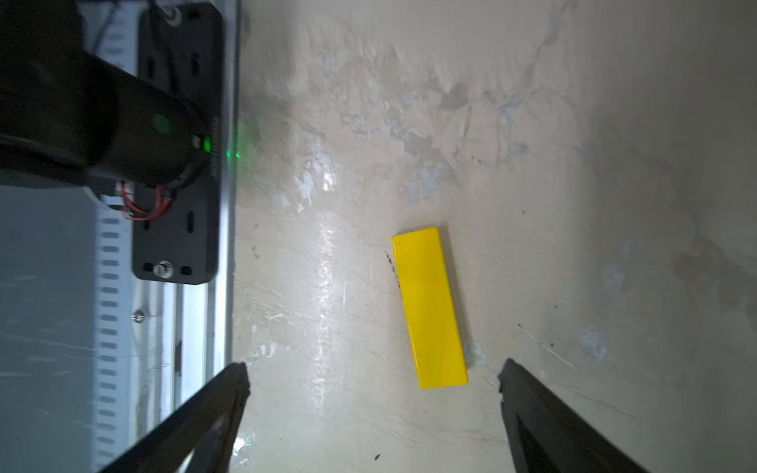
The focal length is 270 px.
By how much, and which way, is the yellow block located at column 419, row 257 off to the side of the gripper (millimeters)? 27 right
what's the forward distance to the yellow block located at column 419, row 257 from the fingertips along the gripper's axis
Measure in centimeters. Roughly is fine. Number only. 8
